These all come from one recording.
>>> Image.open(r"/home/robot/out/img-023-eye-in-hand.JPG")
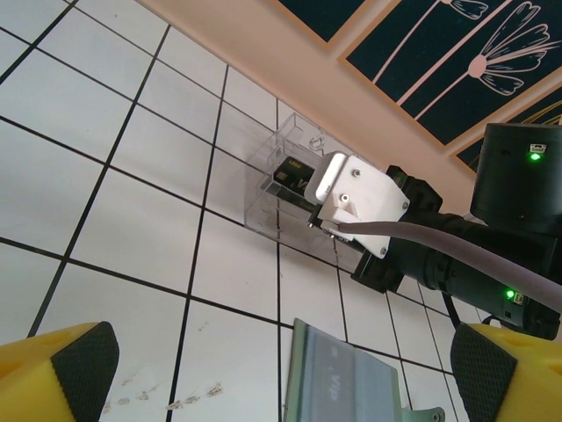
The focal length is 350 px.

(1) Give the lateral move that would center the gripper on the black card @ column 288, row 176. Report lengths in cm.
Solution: Right by 0.7 cm.
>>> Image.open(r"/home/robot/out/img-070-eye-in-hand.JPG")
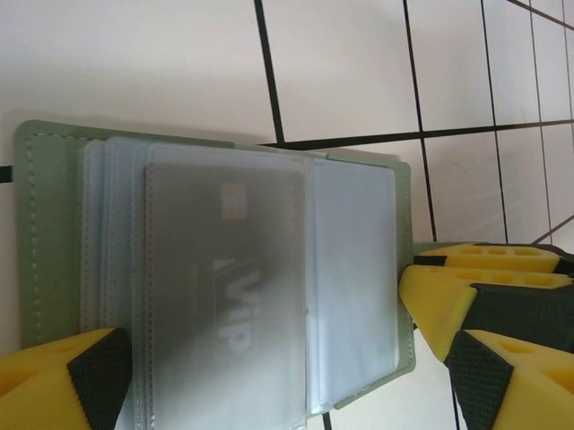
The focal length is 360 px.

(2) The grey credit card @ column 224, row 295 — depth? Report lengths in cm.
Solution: 11.1 cm.
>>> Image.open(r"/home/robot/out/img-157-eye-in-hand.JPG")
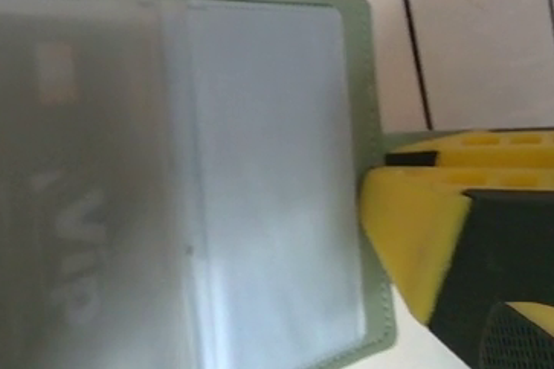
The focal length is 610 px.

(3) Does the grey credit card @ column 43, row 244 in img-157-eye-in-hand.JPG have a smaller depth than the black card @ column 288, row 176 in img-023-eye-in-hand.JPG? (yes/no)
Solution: Yes.
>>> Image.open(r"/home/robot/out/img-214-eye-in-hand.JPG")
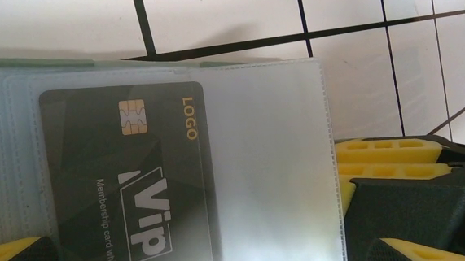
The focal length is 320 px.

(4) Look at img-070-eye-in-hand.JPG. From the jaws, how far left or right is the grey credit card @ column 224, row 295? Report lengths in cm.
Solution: Left by 2.0 cm.
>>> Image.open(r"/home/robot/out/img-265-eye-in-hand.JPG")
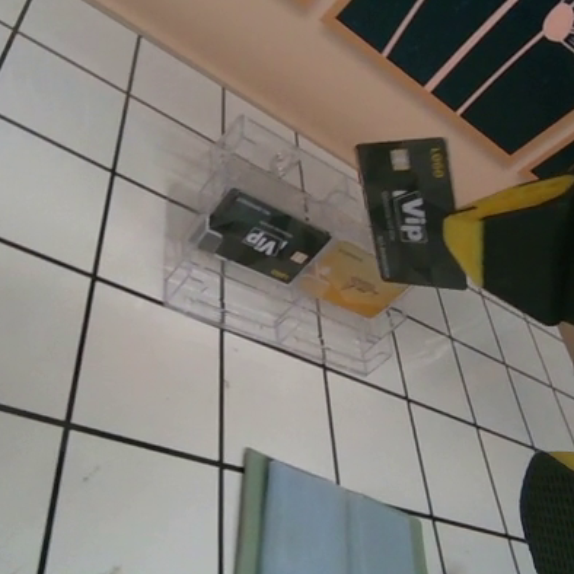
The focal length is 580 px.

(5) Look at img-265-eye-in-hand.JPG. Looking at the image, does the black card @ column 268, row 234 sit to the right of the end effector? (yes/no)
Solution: Yes.
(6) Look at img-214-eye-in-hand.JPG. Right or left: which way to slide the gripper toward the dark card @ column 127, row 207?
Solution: Left.
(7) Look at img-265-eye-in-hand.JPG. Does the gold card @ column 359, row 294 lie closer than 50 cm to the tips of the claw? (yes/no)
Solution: Yes.
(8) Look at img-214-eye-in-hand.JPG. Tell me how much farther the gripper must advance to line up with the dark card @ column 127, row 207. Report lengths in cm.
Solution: 1.2 cm.
